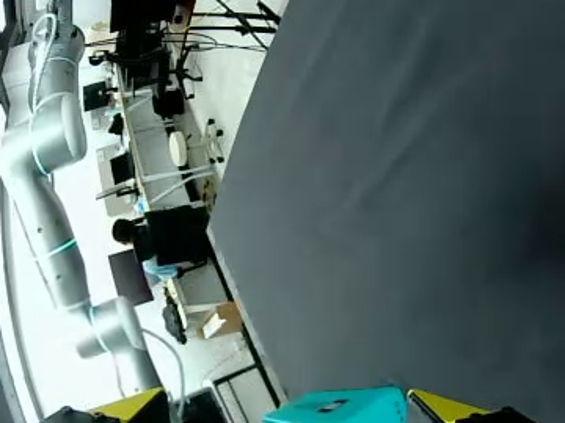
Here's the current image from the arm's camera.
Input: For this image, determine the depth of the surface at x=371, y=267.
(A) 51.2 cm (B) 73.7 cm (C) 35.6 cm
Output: (A)
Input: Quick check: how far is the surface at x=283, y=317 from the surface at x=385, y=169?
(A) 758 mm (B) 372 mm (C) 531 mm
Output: (C)
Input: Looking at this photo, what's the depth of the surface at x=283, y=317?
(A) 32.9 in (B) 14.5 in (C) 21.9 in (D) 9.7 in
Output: (A)
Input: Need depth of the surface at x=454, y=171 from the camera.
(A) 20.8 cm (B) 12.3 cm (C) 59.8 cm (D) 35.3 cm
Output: (D)
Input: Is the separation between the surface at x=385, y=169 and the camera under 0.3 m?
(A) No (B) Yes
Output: (A)
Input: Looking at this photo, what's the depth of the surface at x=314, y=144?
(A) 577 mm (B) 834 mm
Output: (A)
